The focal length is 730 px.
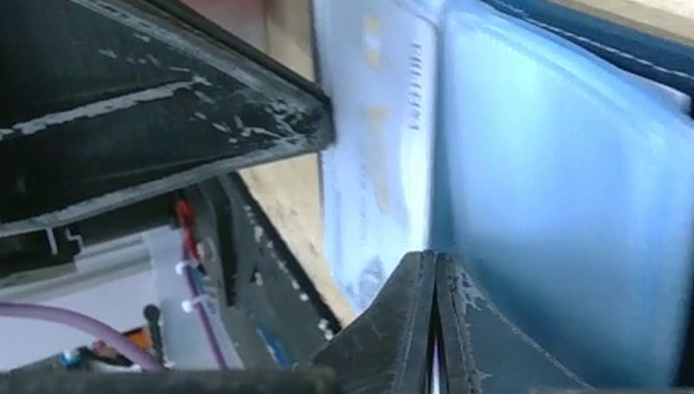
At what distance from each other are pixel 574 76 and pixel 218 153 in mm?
107

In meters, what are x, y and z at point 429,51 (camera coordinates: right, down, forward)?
(0.016, -0.028, 0.138)

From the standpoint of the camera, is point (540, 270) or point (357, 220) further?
point (357, 220)

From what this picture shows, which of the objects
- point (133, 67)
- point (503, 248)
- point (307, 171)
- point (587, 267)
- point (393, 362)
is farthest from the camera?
point (307, 171)

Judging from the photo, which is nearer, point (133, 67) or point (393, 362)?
point (393, 362)

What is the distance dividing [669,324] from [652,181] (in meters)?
0.02

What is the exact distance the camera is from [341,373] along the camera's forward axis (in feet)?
0.28

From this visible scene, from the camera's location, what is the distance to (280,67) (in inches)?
7.43

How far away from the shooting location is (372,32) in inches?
6.31

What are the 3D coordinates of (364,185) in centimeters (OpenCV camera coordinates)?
(0.5, -0.3, 18.1)

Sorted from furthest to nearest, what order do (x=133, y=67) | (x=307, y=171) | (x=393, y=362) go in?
(x=307, y=171) → (x=133, y=67) → (x=393, y=362)

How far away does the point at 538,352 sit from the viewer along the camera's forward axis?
0.09m

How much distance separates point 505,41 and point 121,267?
0.71 metres

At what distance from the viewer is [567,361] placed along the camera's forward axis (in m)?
0.12

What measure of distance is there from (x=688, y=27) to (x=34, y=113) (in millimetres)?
145

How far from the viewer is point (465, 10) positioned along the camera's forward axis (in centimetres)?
12.8

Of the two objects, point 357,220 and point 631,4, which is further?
point 357,220

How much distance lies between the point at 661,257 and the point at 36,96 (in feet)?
0.48

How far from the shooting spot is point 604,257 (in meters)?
0.11

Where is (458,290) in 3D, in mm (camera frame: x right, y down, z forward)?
(18, 15, 115)

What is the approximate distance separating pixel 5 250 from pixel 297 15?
24.1 centimetres

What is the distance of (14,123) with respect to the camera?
0.570 ft

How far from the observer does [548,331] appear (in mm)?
126
